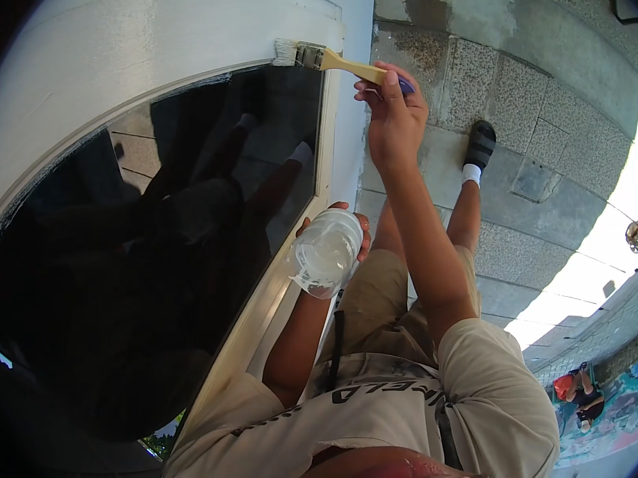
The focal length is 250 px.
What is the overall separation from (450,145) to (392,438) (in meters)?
1.052

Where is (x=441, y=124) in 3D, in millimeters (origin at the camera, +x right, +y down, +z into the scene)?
(496, -474, 841)

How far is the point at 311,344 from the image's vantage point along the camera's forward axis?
440 mm

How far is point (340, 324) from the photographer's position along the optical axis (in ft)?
1.757

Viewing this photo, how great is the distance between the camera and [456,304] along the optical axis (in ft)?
1.066

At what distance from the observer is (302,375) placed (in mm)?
424

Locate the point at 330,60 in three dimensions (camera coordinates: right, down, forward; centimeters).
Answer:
(0.9, -19.7, 21.9)

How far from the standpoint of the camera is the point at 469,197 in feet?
2.469

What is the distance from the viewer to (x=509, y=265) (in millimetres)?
1150

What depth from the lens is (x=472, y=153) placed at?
0.810 meters

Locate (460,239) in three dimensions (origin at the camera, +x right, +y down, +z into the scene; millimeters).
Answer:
(424, 2, 650)

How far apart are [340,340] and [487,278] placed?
1.261m

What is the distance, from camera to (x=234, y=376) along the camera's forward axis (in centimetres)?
36.0

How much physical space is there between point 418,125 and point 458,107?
0.783m

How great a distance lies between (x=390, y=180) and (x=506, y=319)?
1963mm

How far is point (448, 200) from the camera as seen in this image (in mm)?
1071
